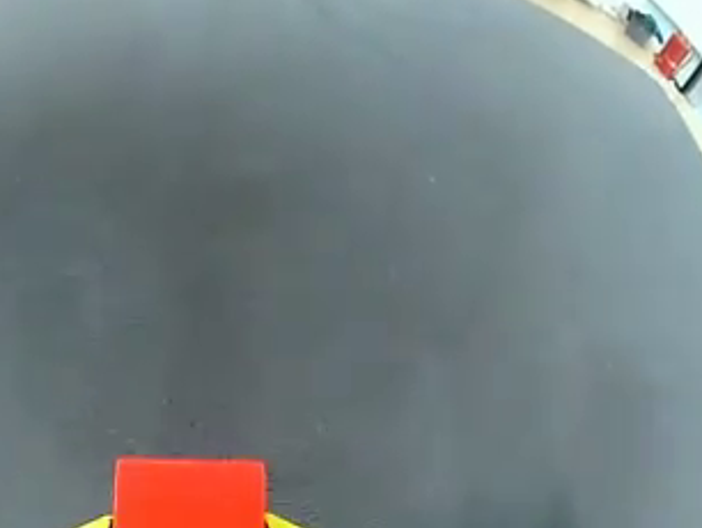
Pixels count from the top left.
What is the depth value of the red cube at (189, 510), in cm?
7.8 cm
What is the depth value of the spot at pixel (184, 497), in cm?
7.9 cm
What is the depth value of the spot at pixel (196, 377), in cm?
13.6 cm
What is the depth value of the spot at pixel (129, 288), in cm?
14.3 cm
What is the depth value of the spot at pixel (498, 56), in cm?
31.4 cm
What is the depth value of the spot at pixel (255, 152), in cm?
19.0 cm
Could you estimate how far the spot at pixel (285, 285) is from the camera, in cm?
16.2 cm
